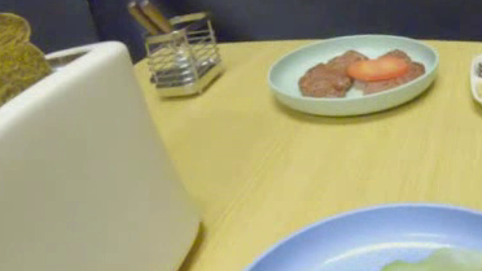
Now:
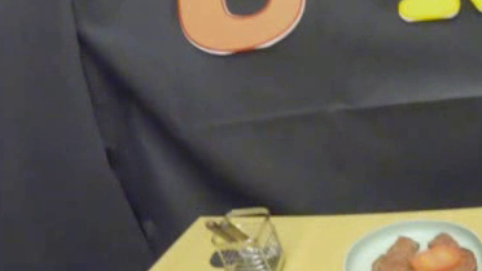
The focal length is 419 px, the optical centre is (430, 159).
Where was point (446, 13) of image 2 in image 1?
out of view
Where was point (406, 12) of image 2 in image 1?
out of view
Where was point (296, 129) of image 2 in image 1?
out of view
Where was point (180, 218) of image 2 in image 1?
hidden
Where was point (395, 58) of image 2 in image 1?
out of view
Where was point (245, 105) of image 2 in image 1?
out of view
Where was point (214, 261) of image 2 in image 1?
[157, 85]
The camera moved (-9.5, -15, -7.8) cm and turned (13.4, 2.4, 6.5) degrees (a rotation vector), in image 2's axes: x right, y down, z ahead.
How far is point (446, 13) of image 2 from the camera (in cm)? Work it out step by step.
In image 1: out of view, so can't triangulate
Depth by eye ≈ 72.8 cm
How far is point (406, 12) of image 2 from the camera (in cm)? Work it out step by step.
In image 1: out of view, so can't triangulate
Depth by eye ≈ 72.5 cm
